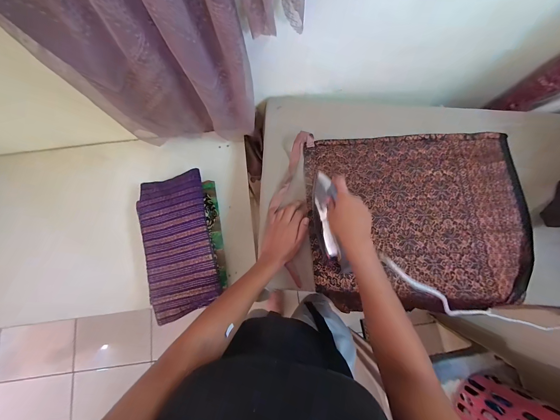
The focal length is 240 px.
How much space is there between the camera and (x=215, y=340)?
0.340 m

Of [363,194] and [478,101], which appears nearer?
[363,194]

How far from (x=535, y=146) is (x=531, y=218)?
0.226 meters

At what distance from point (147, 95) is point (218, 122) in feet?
0.573

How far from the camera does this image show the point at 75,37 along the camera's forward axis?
36.4 cm

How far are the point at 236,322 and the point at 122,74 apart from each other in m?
0.497

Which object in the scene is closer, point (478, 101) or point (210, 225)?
point (210, 225)

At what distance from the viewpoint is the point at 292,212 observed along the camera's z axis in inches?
20.01

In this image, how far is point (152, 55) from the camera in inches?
16.32

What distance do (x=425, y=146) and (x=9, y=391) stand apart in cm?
217.2

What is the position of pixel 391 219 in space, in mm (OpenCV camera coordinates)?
(256, 21, 545)

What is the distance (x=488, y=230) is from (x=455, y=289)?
159 millimetres

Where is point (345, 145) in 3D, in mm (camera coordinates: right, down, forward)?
(162, -159, 590)

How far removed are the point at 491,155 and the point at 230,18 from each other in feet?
2.133

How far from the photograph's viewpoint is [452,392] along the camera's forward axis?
30.80 inches

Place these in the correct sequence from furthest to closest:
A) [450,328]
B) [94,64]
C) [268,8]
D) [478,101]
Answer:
[450,328], [478,101], [94,64], [268,8]

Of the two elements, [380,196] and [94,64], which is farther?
[380,196]

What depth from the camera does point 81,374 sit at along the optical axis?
49.53 inches

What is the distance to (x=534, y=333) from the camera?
0.778 m

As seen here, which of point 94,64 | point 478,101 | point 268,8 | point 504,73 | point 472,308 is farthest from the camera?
point 478,101

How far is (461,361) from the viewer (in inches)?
31.73

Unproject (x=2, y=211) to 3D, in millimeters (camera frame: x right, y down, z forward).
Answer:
(-776, 3, 663)

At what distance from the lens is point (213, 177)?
75.5 centimetres
